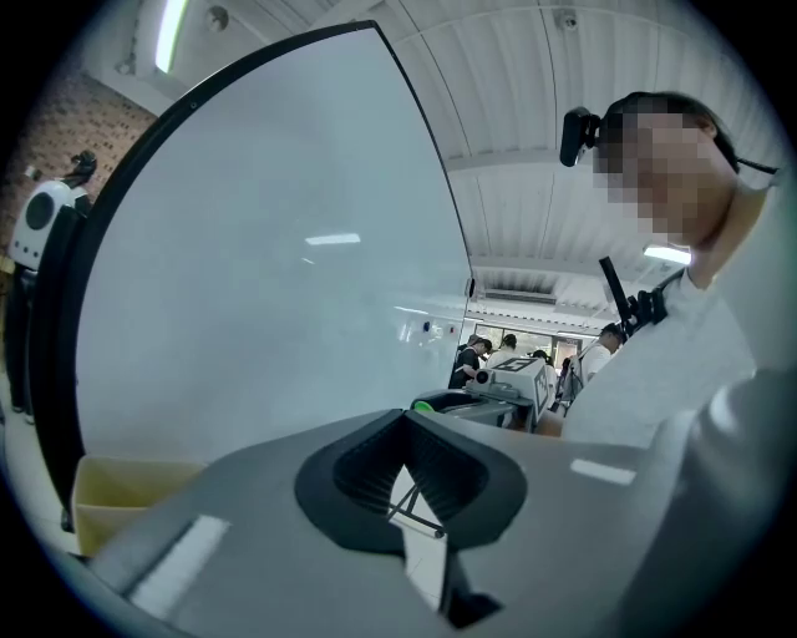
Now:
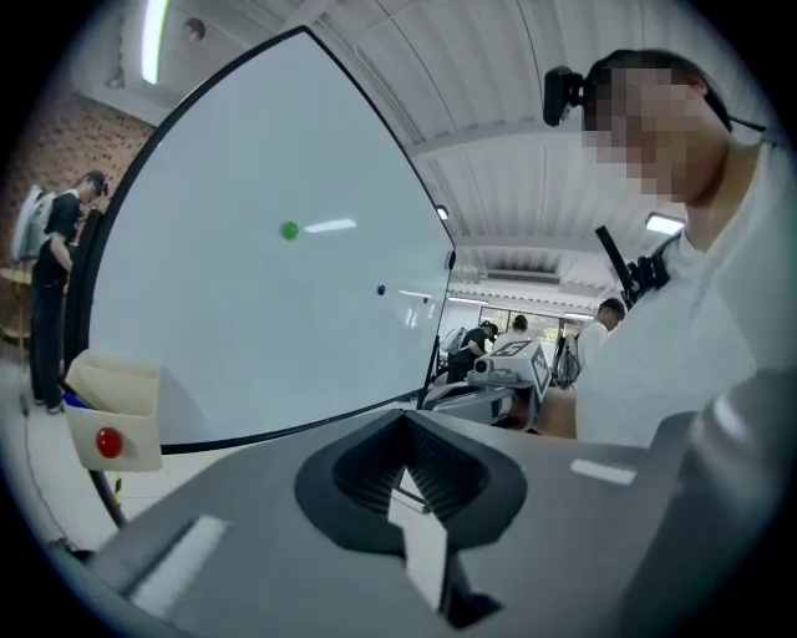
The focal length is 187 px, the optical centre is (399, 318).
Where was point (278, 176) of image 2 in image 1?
[348, 182]
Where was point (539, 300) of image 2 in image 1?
[533, 319]
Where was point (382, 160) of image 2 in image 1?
[432, 181]
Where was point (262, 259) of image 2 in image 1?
[324, 294]
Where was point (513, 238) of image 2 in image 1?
[513, 260]
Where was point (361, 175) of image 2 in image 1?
[417, 195]
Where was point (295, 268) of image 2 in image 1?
[359, 305]
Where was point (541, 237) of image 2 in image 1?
[540, 260]
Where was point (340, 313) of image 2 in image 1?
[393, 353]
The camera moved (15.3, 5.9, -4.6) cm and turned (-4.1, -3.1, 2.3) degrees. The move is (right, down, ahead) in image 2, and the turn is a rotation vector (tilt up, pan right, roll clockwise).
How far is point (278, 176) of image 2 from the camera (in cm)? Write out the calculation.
Same point in image 1: (348, 182)
Lens distortion: too large to triangulate
Estimated depth: about 25.9 cm
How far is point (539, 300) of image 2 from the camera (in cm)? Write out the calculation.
Same point in image 1: (533, 319)
Lens distortion: too large to triangulate
Estimated depth: about 411.8 cm
